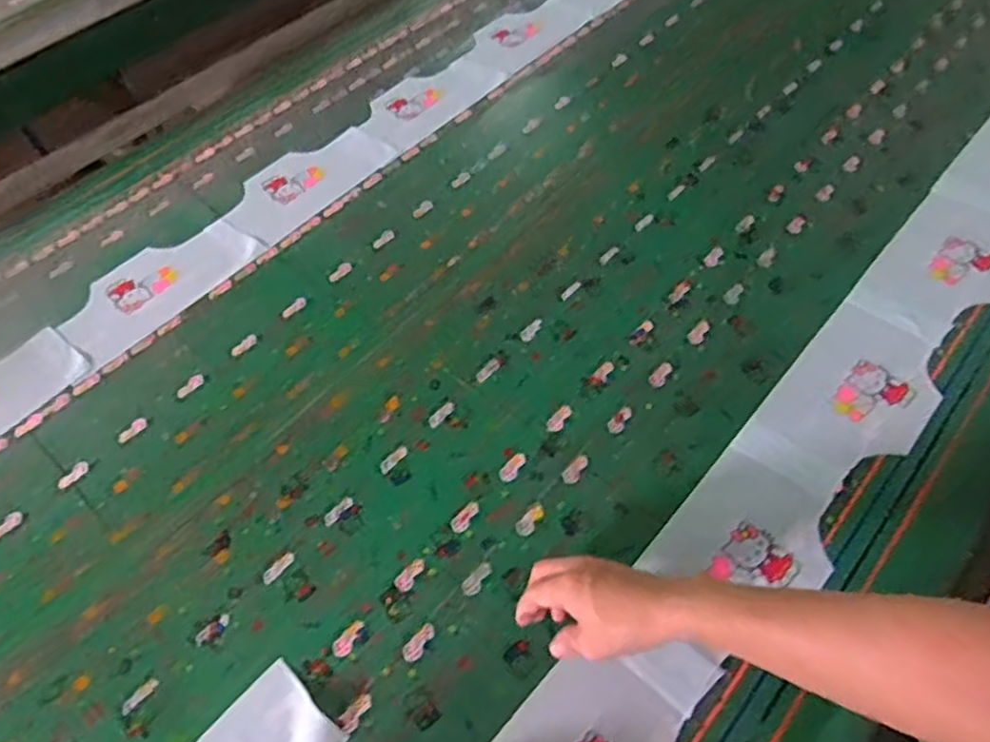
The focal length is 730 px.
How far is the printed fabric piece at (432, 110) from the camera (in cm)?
114.4
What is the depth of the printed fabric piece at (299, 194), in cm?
104.4
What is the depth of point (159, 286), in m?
0.935
